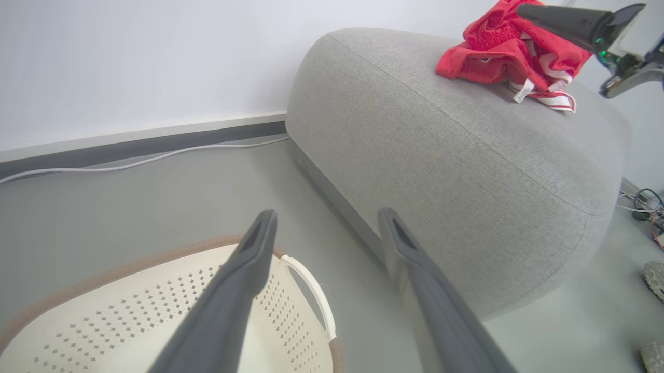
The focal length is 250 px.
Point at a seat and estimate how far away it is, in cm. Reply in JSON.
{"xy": [441, 144], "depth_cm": 33.8}
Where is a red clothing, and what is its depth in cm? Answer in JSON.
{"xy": [498, 51], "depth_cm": 34.2}
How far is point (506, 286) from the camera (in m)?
0.321
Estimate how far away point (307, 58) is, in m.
0.506
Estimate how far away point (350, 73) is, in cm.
42.7
